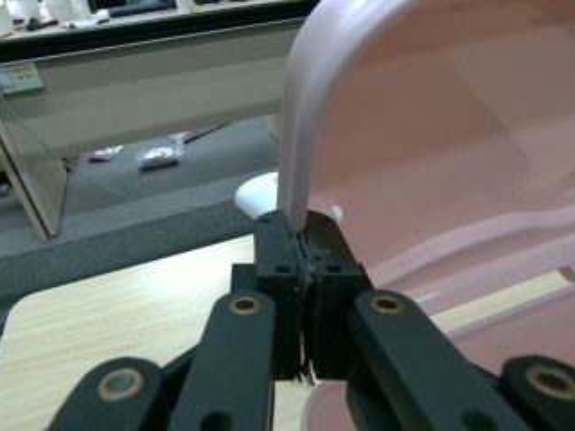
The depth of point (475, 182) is 8.0 inches.
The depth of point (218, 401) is 2.0 inches.
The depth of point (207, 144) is 85.6 inches.
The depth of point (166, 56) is 52.8 inches.
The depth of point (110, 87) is 52.5 inches.
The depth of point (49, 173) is 64.6 inches.
